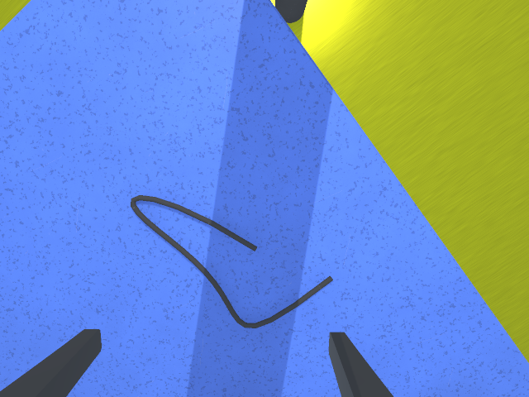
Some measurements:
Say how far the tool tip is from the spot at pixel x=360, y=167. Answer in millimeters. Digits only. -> 196
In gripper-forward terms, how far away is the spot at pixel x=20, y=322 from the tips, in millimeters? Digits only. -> 156
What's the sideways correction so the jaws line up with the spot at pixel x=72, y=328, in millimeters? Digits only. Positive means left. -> 170
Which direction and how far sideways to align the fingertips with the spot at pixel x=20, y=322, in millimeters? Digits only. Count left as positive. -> 222
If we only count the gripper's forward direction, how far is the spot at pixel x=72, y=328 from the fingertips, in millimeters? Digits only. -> 155
